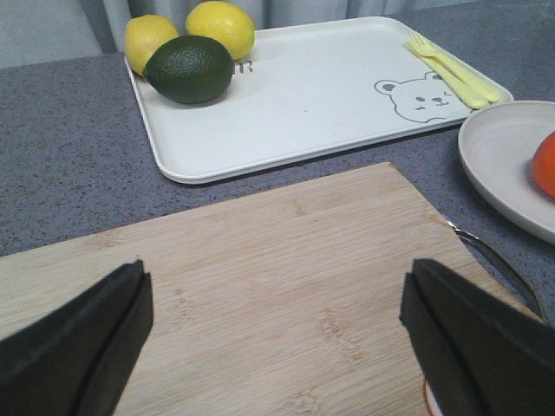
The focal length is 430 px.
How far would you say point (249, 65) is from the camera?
1.672 feet

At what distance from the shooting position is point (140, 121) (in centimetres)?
41.7

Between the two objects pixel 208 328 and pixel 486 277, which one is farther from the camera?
pixel 486 277

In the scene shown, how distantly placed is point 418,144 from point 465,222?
102 mm

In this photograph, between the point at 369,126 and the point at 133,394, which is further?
the point at 369,126

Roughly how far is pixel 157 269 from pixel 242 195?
0.326 feet

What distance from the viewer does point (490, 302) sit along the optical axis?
0.088 m

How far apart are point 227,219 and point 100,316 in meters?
0.213

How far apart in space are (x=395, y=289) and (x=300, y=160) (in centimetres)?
14.8

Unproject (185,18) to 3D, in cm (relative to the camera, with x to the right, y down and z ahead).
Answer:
(-11.9, -22.0, 55.2)

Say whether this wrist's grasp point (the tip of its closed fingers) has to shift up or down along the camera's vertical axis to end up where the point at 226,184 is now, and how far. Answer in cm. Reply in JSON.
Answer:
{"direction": "up", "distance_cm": 3.8}

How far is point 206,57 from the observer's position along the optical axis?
402 millimetres

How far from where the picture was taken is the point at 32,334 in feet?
0.257

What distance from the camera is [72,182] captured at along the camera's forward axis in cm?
35.0

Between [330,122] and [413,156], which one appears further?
[330,122]

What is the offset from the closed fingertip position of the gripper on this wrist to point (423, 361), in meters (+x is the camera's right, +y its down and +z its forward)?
(0.038, 0.011, -0.005)

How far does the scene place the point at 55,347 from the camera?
7.5cm

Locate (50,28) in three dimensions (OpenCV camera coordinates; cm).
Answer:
(-25.4, -18.1, 48.2)

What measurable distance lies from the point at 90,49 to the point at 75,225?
0.951 feet

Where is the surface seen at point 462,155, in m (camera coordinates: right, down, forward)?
(0.153, -0.029, 0.356)

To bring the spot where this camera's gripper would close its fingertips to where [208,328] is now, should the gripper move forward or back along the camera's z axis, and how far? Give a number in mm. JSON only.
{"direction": "forward", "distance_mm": 125}

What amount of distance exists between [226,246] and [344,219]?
0.088 m

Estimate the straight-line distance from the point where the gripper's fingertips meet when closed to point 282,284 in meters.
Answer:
0.152

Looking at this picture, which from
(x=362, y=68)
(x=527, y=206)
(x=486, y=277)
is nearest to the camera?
(x=486, y=277)

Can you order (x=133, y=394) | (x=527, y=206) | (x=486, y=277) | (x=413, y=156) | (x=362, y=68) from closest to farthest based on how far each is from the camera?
1. (x=133, y=394)
2. (x=486, y=277)
3. (x=527, y=206)
4. (x=413, y=156)
5. (x=362, y=68)

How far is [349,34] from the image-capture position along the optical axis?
0.591 m

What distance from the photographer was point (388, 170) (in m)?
0.354
